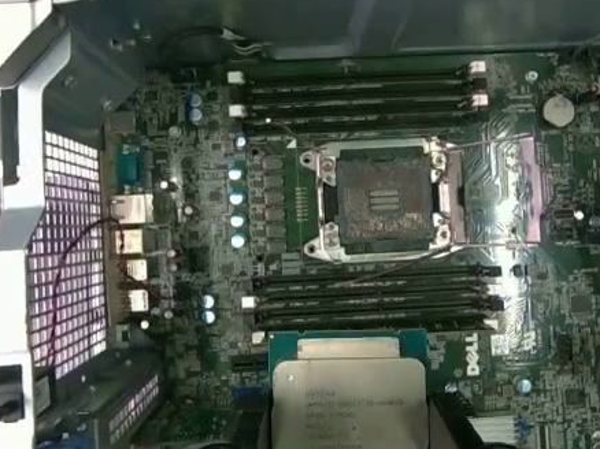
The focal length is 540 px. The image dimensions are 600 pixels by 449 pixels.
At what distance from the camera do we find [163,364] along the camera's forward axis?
0.344 metres

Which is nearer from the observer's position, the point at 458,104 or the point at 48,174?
the point at 48,174

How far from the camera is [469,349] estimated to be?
1.117 feet

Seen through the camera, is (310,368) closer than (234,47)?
Yes

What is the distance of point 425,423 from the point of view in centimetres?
14.7

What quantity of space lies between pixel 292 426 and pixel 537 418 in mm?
254

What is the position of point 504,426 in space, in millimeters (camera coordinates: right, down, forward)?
(127, 125, 335)

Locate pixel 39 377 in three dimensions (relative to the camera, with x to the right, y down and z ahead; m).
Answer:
(-0.096, 0.056, 0.203)

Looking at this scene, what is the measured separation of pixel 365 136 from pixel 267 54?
0.260 ft

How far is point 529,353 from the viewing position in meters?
0.340

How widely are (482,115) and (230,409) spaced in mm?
243

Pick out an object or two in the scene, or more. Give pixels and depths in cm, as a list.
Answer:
- chip [350,431]: 14.8 cm
- socket [377,197]: 33.9 cm

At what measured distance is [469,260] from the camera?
34.0 centimetres

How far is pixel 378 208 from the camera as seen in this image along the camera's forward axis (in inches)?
13.34

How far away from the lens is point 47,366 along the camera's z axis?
21.2 centimetres

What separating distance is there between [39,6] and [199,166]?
6.21 inches

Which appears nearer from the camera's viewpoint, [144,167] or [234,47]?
[234,47]

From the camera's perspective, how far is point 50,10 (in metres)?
0.195
